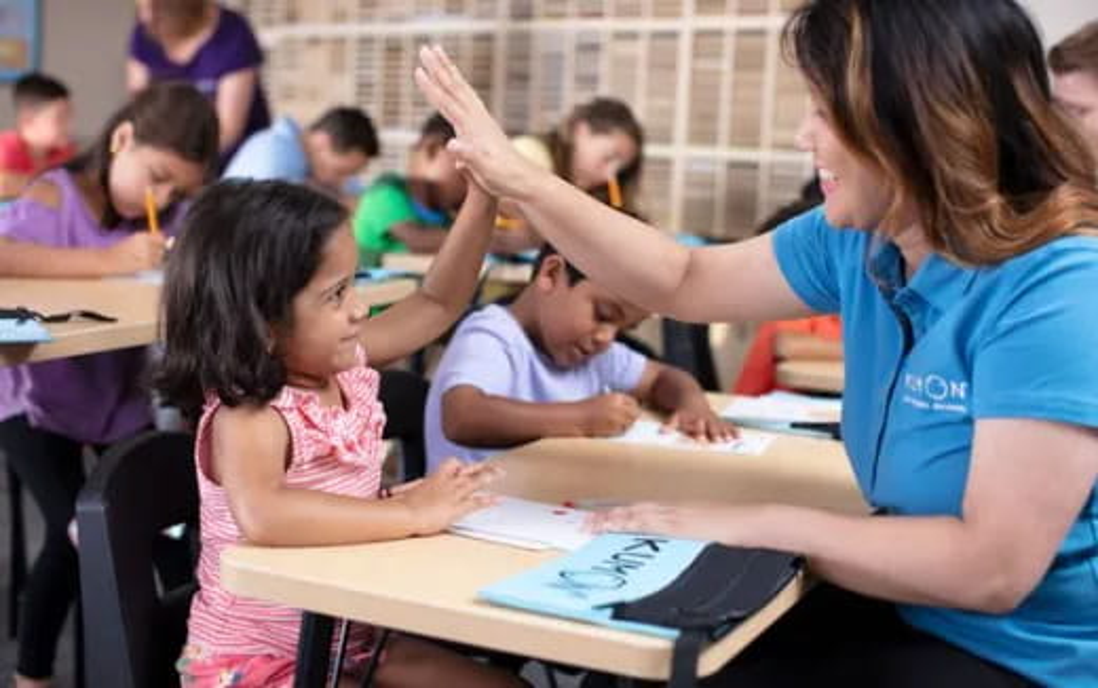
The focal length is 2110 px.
- The paper on desk @ (x=685, y=442) is how far from the camera? I need it in feet.
- 8.9 ft
- How far from the camera would you say the blue booklet on desk @ (x=600, y=579) is? I need it in feet.
- 6.4 ft
- How far into the scene is the spot at (x=873, y=258), counting from the camera? I need it in feet.
- 7.5 ft
- Of the spot at (x=108, y=497) and the spot at (x=484, y=395), which is a longer way from the camera?
- the spot at (x=484, y=395)
- Distance from the paper on desk @ (x=685, y=442) to the blue booklet on desk @ (x=600, y=579)? I need it in feet.
- 2.5 ft
- Find the distance between the spot at (x=315, y=218) and the camera. I need it in feet.
- 7.6 ft
- Estimate how far the spot at (x=315, y=218) lies from the spot at (x=873, y=258) in the physical scene. I need it in feet.
- 2.0 ft
- Quick check: how far is the spot at (x=108, y=497) from the spot at (x=484, y=395)? I need it in feet.
- 2.2 ft
